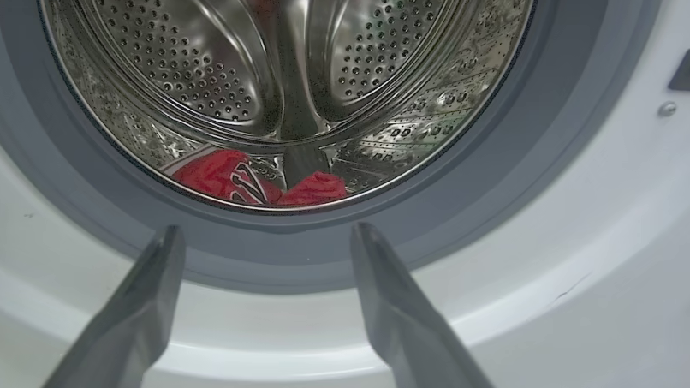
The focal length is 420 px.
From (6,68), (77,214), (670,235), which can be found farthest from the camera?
(670,235)

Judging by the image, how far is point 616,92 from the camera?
0.246m

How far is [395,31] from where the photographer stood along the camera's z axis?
0.609 meters

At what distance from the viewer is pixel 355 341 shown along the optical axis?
340mm

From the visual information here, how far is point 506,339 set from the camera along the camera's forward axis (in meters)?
0.335

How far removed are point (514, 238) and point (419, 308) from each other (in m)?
0.246

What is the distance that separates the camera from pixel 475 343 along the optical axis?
13.09 inches

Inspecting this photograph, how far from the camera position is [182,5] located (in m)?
0.531

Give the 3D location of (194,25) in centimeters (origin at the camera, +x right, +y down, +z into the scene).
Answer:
(-20.0, -22.6, 54.7)

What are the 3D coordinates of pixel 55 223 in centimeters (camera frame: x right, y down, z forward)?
(-17.8, 1.8, 23.4)

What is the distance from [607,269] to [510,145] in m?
0.111

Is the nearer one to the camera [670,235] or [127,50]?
[670,235]

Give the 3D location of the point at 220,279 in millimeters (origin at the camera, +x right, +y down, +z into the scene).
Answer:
(-86, 60, 282)

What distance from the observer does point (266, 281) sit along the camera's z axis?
28.9 centimetres

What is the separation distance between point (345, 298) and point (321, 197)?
0.342 ft

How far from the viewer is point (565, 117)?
0.251 m

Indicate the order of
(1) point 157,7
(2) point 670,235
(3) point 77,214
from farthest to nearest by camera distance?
(1) point 157,7, (2) point 670,235, (3) point 77,214

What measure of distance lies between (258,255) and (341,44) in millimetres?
401

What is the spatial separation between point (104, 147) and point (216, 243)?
0.108 m

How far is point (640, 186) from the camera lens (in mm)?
287

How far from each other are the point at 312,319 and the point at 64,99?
0.234 metres

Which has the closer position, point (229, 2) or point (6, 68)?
point (6, 68)

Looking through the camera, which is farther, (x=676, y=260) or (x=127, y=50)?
(x=127, y=50)
